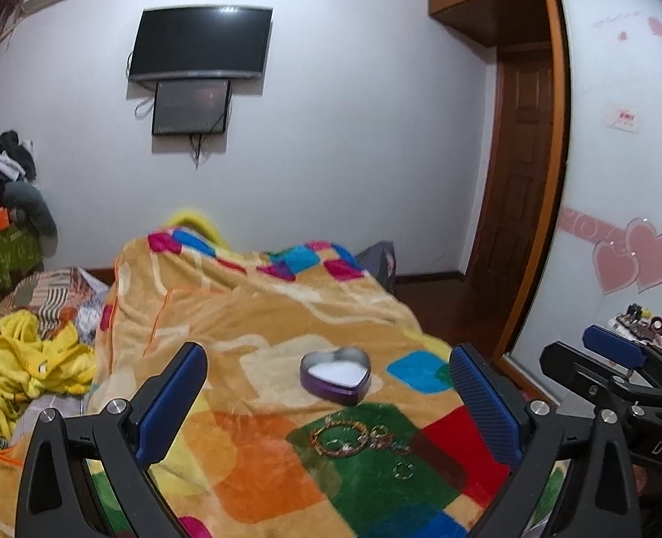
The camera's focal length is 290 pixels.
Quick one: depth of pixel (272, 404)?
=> About 33 cm.
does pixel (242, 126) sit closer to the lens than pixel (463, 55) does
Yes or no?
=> Yes.
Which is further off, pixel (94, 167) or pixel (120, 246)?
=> Pixel (120, 246).
